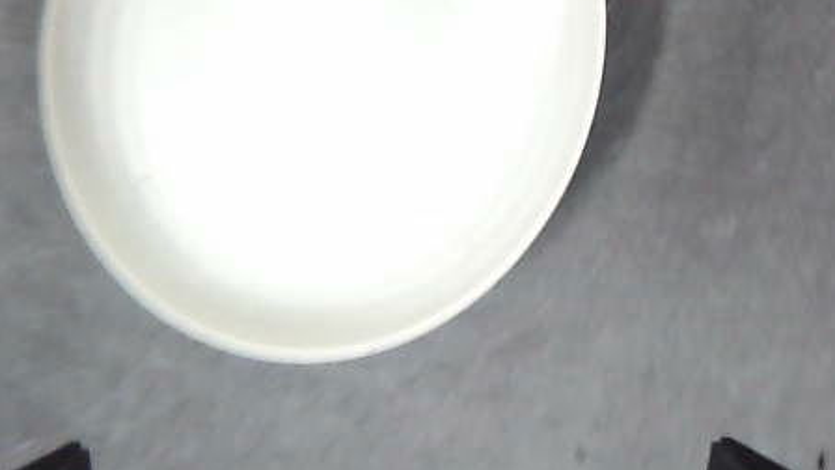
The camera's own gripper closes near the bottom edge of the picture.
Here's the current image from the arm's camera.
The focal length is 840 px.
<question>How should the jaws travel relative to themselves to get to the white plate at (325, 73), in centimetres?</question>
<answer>left: 2.7, then up: 2.6, then forward: 20.8</answer>
